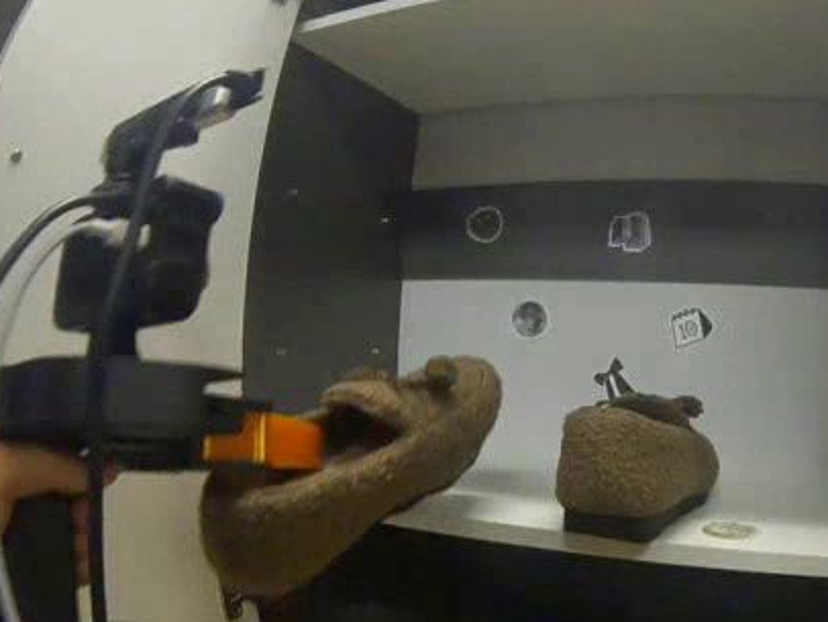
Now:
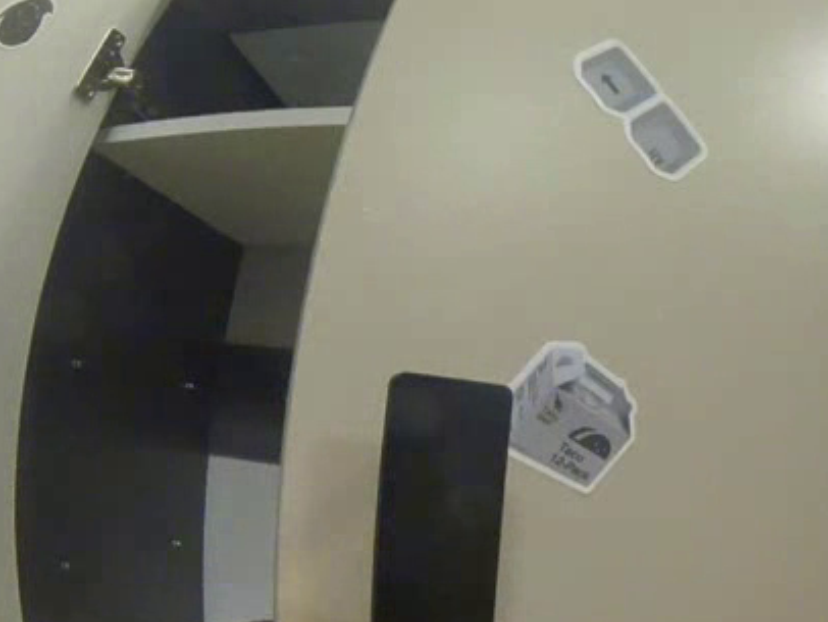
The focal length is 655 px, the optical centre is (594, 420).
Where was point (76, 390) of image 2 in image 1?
[294, 215]
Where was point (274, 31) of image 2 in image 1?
out of view
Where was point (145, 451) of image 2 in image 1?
[353, 273]
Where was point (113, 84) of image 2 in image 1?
out of view
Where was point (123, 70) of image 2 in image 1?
out of view
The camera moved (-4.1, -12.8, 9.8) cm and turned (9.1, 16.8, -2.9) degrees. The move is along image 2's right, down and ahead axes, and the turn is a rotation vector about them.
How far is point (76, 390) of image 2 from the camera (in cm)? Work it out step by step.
Match in image 1: (294, 215)
Lens distortion: too large to triangulate
Depth ≈ 36.2 cm
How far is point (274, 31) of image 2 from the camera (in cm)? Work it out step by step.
Match in image 1: out of view, so can't triangulate
Depth ≈ 43.0 cm
